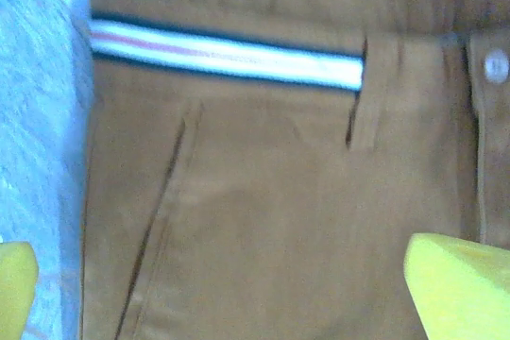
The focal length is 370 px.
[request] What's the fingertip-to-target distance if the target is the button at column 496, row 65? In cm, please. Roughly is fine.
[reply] 23cm.
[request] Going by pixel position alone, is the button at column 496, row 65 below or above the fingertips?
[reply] Above.
